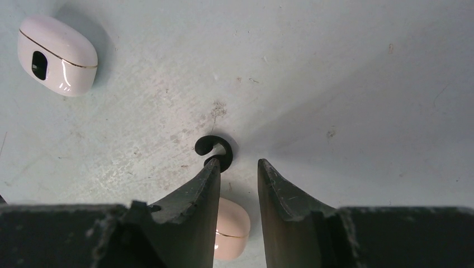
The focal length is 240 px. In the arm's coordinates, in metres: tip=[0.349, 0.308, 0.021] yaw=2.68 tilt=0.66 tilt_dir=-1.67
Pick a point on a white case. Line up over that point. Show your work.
White case: pixel (63, 69)
Where the gripper would land: (243, 155)
Gap right in the picture ≈ -0.113 m
Gap up in the picture ≈ 0.058 m
Picture right, in the arm's axes = (cos(yaw), sin(yaw)) = (cos(2.68), sin(2.68)) = (-0.895, 0.445)
Picture up, in the arm's axes = (-sin(yaw), cos(yaw)) = (-0.445, -0.895)
Move = gap right · picture right + gap up · picture up = -0.113 · (-0.895, 0.445) + 0.058 · (-0.445, -0.895) = (0.075, -0.102) m
Goal = tip + move = (0.349, 0.308) + (0.075, -0.102) = (0.424, 0.206) m
Distance to move = √(0.075² + (-0.102)²) = 0.127 m
Lined up already (within 0.02 m)? 0.127 ≥ 0.02, so no
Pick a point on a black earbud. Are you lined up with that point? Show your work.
Black earbud: pixel (208, 142)
Where the gripper would land: (243, 155)
Gap right in the picture ≈ -0.024 m
Gap up in the picture ≈ 0.008 m
Picture right, in the arm's axes = (cos(yaw), sin(yaw)) = (cos(2.68), sin(2.68)) = (-0.895, 0.445)
Picture up, in the arm's axes = (-sin(yaw), cos(yaw)) = (-0.445, -0.895)
Move = gap right · picture right + gap up · picture up = -0.024 · (-0.895, 0.445) + 0.008 · (-0.445, -0.895) = (0.018, -0.018) m
Goal = tip + move = (0.349, 0.308) + (0.018, -0.018) = (0.367, 0.290) m
Distance to move = √(0.018² + (-0.018)²) = 0.025 m
Lined up (within 0.02 m)? 0.025 ≥ 0.02, so no
